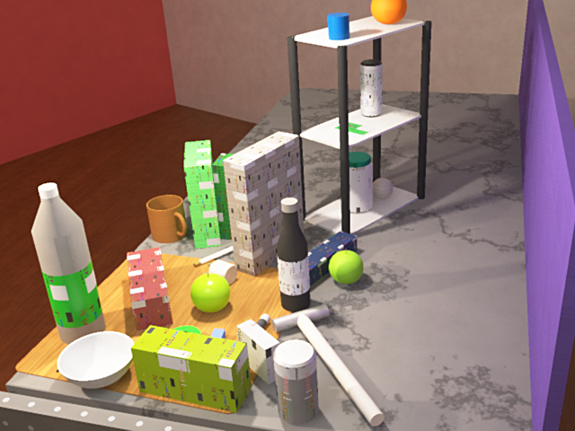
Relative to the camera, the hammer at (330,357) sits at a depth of 1.15m.
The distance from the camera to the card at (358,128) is 1.58m.
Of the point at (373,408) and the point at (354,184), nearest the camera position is the point at (373,408).
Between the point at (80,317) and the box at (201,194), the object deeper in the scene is the box at (201,194).
